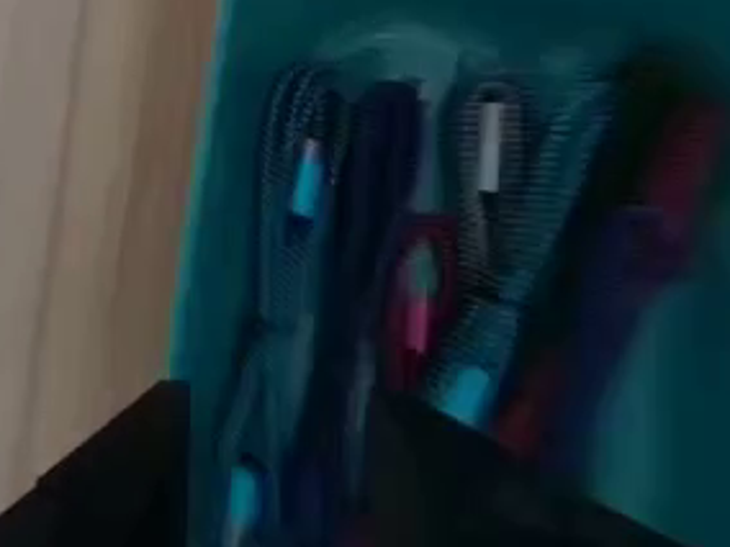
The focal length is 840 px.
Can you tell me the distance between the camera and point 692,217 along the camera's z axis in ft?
0.926

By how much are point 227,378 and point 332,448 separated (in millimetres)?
41

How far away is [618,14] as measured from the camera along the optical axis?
0.861 feet

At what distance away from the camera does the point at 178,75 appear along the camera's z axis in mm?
268

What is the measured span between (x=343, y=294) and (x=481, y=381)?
5.1 cm

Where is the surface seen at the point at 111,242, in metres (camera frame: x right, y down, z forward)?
(-0.084, -0.010, 0.266)

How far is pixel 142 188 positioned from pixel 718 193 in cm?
18.4

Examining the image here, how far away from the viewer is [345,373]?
269 mm

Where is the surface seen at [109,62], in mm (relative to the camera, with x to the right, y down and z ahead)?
(-84, -69, 263)

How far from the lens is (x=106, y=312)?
0.875 feet

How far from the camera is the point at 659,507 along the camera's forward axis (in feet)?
0.977

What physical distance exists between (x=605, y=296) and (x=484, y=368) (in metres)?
0.044

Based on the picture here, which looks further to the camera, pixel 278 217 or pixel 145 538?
pixel 278 217

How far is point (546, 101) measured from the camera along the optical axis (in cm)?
27.4

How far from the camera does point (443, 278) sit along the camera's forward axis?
0.275 m

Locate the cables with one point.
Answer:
(443,304)

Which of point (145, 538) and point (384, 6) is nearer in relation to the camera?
point (145, 538)
